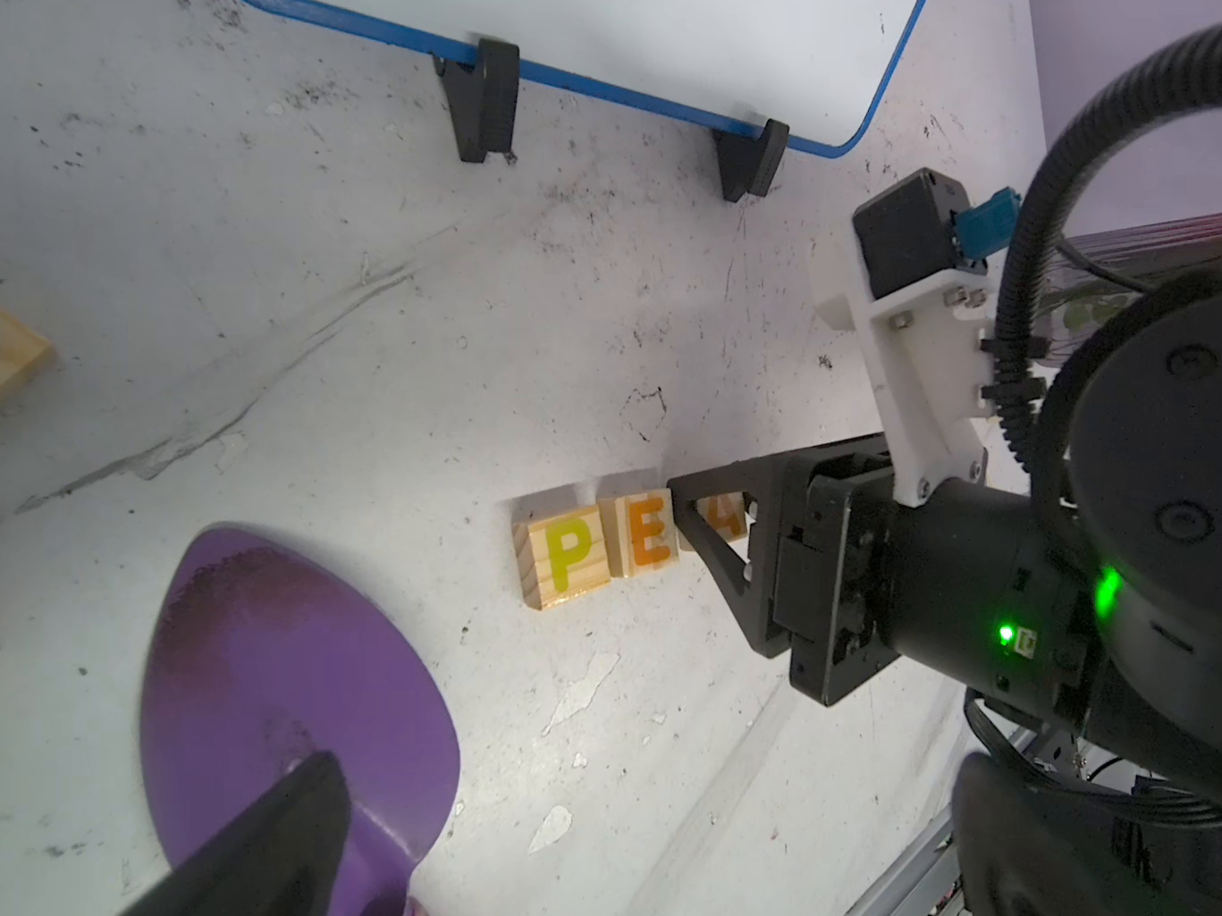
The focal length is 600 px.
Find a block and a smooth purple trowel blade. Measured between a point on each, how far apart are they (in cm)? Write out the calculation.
Block: at (561, 545), depth ≈ 21.8 cm
Smooth purple trowel blade: at (282, 668), depth ≈ 15.9 cm
Offset in the image plane ≈ 6.8 cm
Depth offset = 21.8 − 15.9 = 5.9 cm
Distance = √(offset in the image plane² + depth offset²) = √(6.8² + 5.9²) = 9.0 cm
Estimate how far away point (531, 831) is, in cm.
21.8
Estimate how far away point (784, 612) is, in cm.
19.6
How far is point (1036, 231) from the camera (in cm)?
14.0
